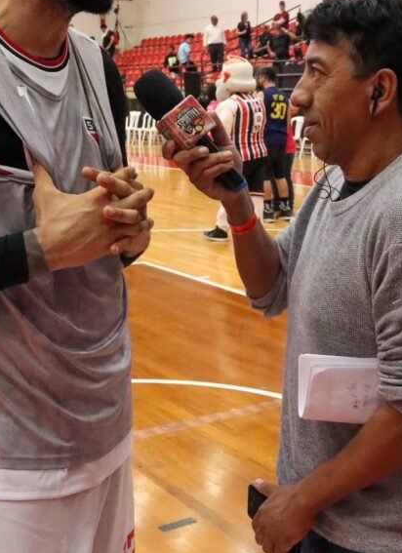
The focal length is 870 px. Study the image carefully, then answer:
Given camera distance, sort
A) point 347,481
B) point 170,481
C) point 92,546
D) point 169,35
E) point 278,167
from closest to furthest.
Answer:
point 347,481 → point 92,546 → point 170,481 → point 278,167 → point 169,35

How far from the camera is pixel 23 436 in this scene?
1.46m

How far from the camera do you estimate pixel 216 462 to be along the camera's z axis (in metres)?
3.75

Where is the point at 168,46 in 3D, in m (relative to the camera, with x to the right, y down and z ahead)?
(-0.86, -6.05, 22.82)

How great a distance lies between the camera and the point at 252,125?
27.1 feet

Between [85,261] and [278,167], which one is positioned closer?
[85,261]

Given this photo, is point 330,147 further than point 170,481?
No

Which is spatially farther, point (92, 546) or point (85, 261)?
point (92, 546)

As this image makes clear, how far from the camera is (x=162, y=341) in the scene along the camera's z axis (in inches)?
215

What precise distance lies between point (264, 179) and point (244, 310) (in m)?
3.89

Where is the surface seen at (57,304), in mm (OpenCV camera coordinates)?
(-243, 48, 1465)

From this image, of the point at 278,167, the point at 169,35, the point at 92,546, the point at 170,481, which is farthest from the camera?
the point at 169,35

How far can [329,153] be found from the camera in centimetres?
144

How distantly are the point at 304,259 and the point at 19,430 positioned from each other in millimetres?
563

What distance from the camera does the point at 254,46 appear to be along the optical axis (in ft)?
61.8

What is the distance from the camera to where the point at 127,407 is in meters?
1.64

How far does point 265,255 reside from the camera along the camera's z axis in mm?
1683

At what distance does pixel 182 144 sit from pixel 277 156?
8045 mm

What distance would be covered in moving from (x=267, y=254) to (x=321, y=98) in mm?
381

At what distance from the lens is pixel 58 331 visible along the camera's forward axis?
146 cm

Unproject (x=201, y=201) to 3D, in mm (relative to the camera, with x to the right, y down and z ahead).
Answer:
(5, -987, 11452)

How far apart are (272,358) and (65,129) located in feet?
12.3

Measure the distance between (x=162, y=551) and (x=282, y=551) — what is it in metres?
1.69
